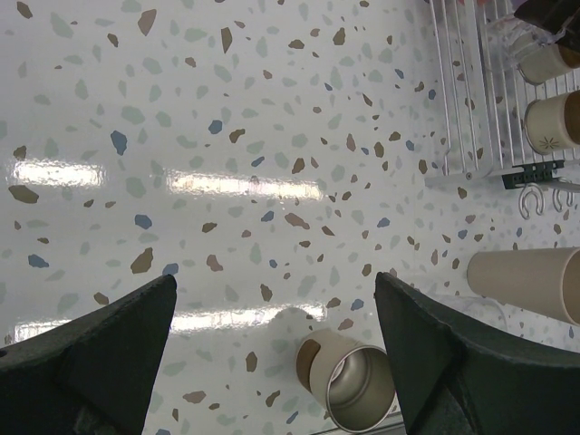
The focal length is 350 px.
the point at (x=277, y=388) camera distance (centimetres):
37
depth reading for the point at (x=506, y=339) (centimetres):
8
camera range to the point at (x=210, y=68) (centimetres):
35
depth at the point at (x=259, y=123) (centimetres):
37
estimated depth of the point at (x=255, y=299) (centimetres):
36
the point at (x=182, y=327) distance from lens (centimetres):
33
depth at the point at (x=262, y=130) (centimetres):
37
